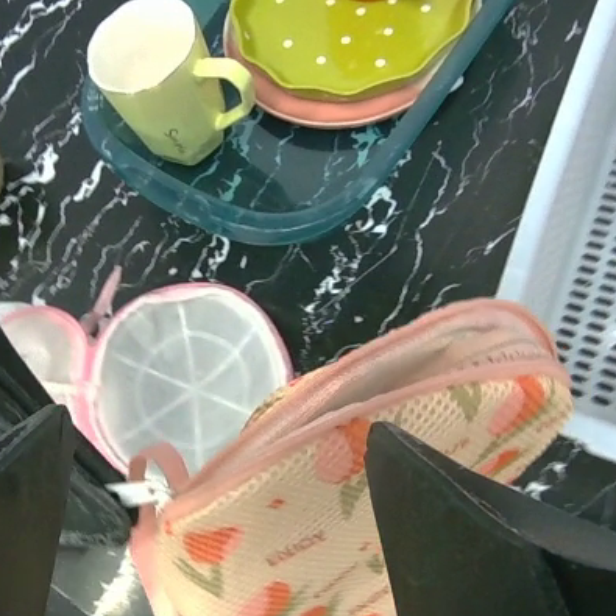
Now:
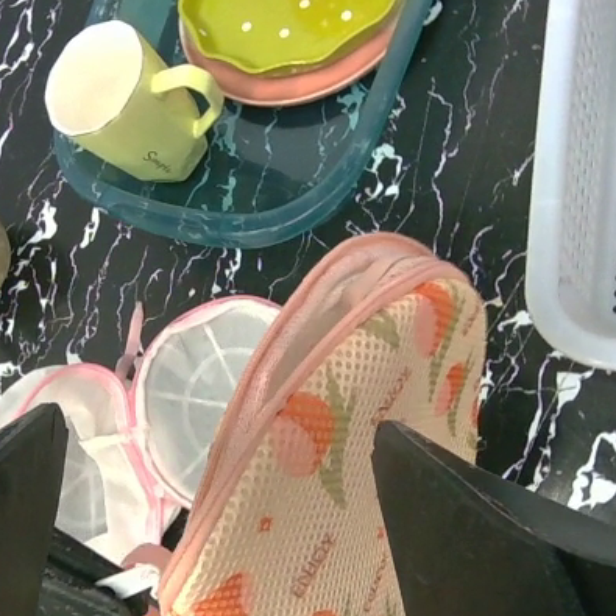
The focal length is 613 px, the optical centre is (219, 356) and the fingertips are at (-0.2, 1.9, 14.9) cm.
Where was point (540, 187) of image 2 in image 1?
[516, 258]
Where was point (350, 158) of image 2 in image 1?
[353, 190]
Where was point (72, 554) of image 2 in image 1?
[91, 455]
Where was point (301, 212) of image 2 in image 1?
[295, 225]
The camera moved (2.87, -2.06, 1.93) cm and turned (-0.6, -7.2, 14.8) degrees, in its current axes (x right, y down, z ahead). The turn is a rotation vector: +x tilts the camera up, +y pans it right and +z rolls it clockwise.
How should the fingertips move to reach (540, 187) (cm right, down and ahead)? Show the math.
Same point in image 1: (516, 258)
Lens distortion: small
Corrected for the turn = (516, 258) rotated by (0.6, 7.2, -14.8) degrees = (578, 156)
Shift in x = 578 - 540 = 38 px
Pixels from centre = 578 - 219 = 359 px
Depth = (focal length × move right - pixels from centre × move ahead) / shift = (613 × 2.87 - 359 × 1.93) / 38 = (1759.31 - 692.87) / 38 = 1066.44 / 38 = 28.1 cm
Right of the camera = (x - centre x) × depth / focal length = (540 - 219) × 28.1 / 613 = 14.7 cm
Down from the camera = (y - centre y) × depth / focal length = (187 - 356) × 28.1 / 613 = -7.7 cm
From the fingertips = (right, down, depth) - fingertips = (14.7, -7.7, 28.1) - (-0.2, 1.9, 14.9) = (14.9, -9.6, 13.2) cm
Is that point where the fingertips would close? no
